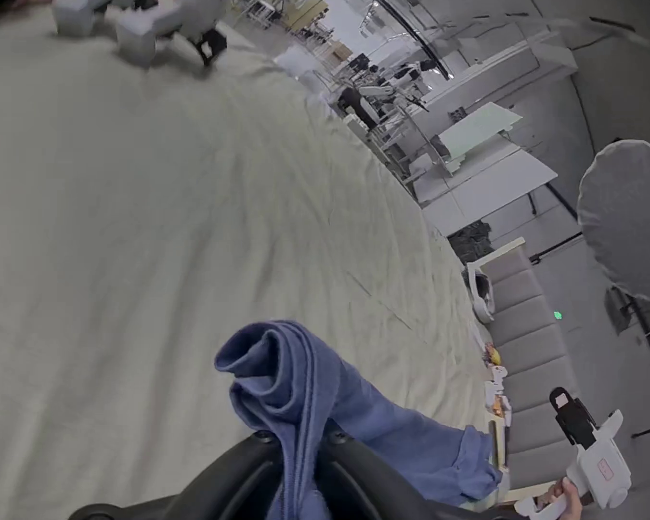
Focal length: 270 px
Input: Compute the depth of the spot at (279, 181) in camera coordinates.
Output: about 39.8 cm
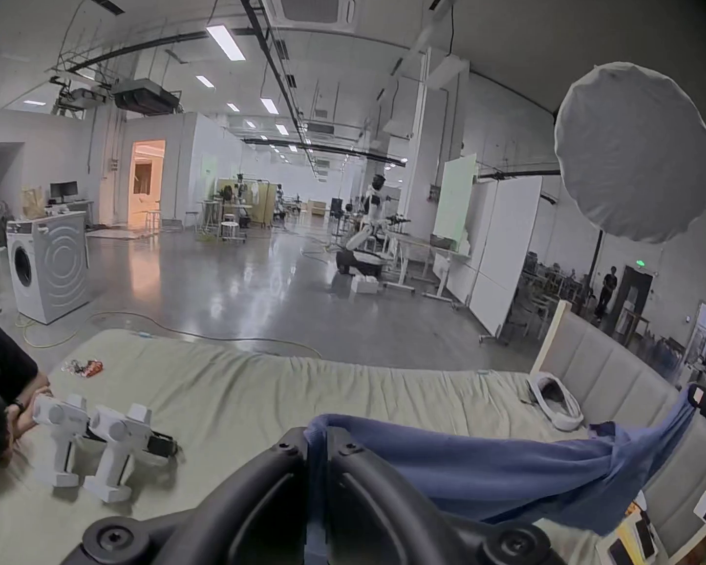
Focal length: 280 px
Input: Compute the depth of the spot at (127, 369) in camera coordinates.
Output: about 64.5 cm
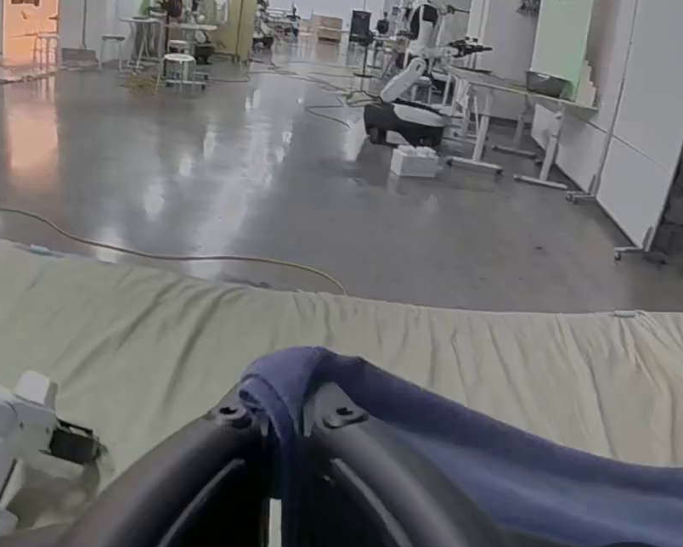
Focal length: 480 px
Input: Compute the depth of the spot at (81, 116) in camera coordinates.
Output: about 357.6 cm
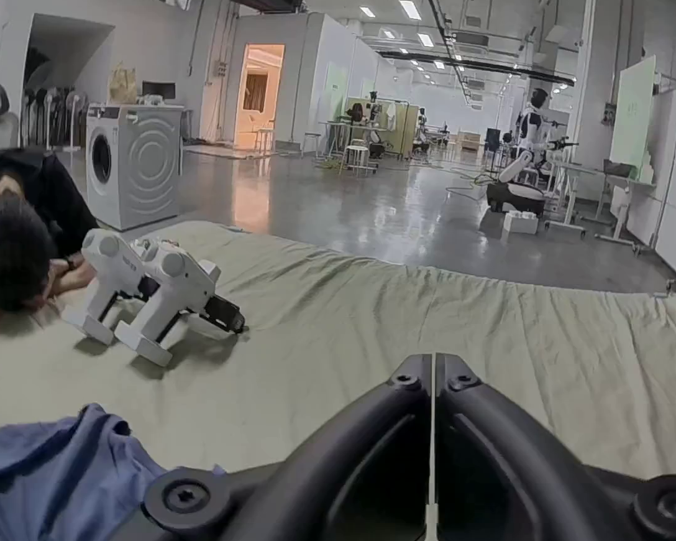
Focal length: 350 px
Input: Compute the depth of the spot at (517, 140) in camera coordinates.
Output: about 360.2 cm
